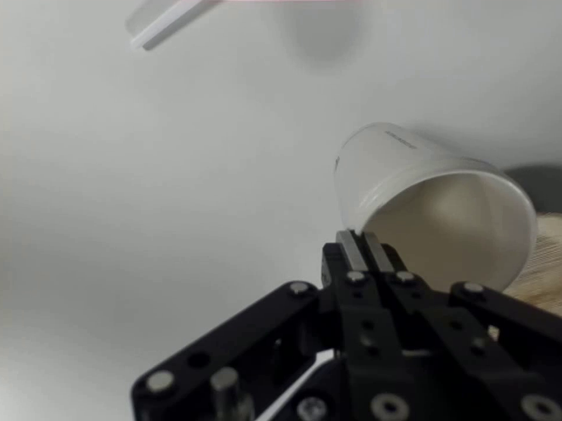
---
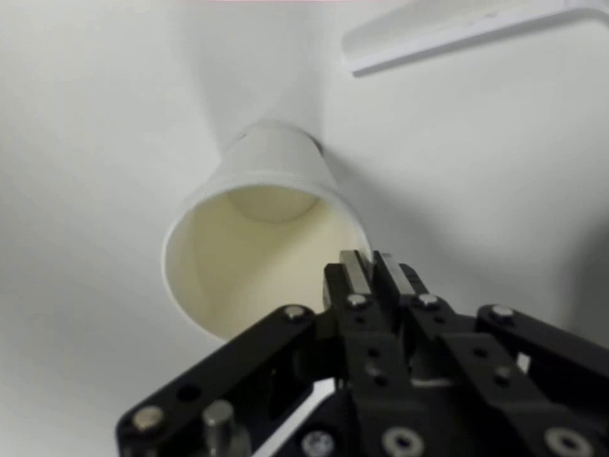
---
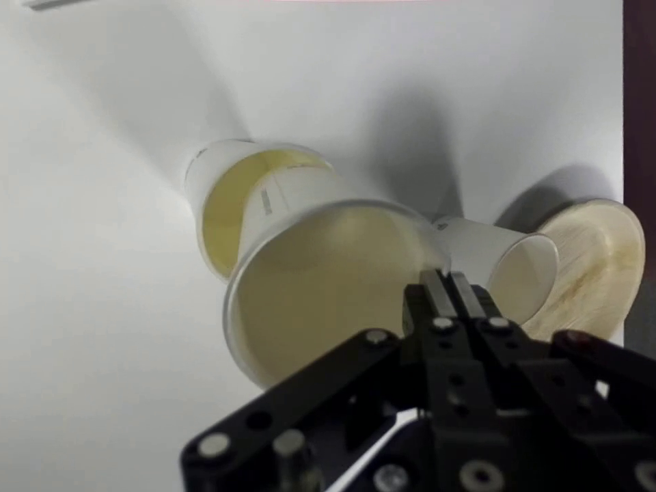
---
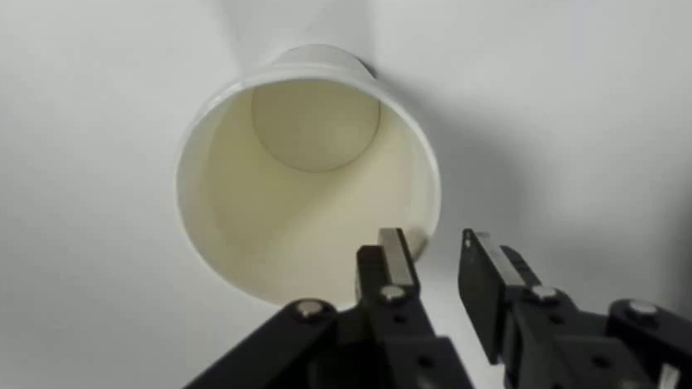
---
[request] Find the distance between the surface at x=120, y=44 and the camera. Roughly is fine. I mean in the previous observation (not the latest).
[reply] About 251 mm.
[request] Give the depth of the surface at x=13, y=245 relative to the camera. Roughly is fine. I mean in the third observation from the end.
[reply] About 263 mm.
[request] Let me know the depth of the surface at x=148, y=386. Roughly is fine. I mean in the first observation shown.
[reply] About 81 mm.
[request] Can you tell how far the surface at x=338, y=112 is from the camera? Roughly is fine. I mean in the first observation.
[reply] About 298 mm.
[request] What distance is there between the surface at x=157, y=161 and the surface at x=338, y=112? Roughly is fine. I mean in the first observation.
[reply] About 140 mm.
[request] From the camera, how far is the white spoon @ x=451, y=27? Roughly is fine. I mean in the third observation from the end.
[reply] About 207 mm.
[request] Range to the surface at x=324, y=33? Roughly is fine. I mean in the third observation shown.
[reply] About 299 mm.
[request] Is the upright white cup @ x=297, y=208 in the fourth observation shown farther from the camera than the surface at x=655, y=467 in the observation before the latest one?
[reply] Yes.
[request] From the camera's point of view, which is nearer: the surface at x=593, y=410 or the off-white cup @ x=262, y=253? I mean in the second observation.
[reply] The surface at x=593, y=410.
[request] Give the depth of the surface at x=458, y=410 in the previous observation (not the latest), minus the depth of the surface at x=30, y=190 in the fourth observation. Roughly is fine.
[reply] -175 mm.
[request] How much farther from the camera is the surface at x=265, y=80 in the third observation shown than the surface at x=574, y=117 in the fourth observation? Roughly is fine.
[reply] 40 mm.
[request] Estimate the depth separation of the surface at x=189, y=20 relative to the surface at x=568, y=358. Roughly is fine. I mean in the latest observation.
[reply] About 133 mm.
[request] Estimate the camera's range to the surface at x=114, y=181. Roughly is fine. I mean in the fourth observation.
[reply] About 260 mm.
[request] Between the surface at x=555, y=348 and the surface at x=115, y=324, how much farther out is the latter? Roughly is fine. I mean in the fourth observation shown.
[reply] About 196 mm.
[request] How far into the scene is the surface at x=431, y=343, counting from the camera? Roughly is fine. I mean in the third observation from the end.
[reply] About 109 mm.
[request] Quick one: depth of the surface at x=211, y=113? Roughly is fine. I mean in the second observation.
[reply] About 226 mm.
